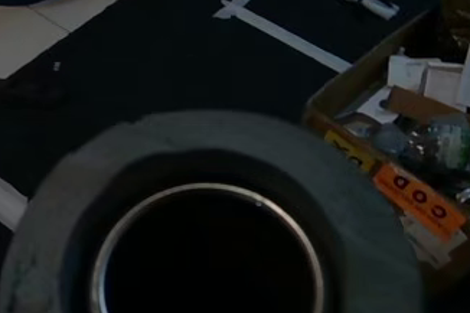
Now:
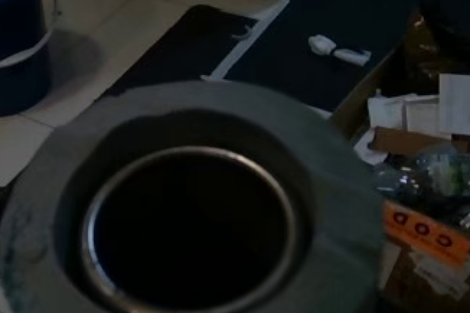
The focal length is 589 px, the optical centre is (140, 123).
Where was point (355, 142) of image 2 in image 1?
[367, 96]
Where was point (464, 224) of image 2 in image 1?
[460, 198]
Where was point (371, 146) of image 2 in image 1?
[383, 104]
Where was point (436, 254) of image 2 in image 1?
[427, 223]
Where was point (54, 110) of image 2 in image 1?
[64, 8]
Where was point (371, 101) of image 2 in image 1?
[392, 59]
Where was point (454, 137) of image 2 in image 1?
[469, 111]
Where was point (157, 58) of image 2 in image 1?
out of view
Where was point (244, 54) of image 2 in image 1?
out of view
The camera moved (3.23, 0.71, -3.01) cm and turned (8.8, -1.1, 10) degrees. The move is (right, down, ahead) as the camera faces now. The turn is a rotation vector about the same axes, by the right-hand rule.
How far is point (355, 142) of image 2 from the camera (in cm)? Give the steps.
In image 1: (367, 96)
Lens distortion: small
With the camera's turn undone = (367, 96) rotated by (-8.8, 1.1, -10) degrees = (380, 146)
Disparity in x = 380 - 355 = 25 px
Pixels from centre = 380 - 140 = 240 px
Depth = (focal length * move right - pixels from centre * move ahead) / disparity = (589 * 3.23 - 240 * (-3.01)) / 25 = (1902.47 - (-722.4)) / 25 = 2624.87 / 25 = 105.0 cm
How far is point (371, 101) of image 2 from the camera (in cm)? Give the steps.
In image 1: (392, 59)
Lens distortion: small
With the camera's turn undone = (392, 59) rotated by (-8.8, 1.1, -10) degrees = (396, 105)
Disparity in x = 396 - 371 = 25 px
Pixels from centre = 396 - 140 = 256 px
Depth = (focal length * move right - pixels from centre * move ahead) / disparity = (589 * 3.23 - 256 * (-3.01)) / 25 = (1902.47 - (-770.56)) / 25 = 2673.03 / 25 = 106.9 cm
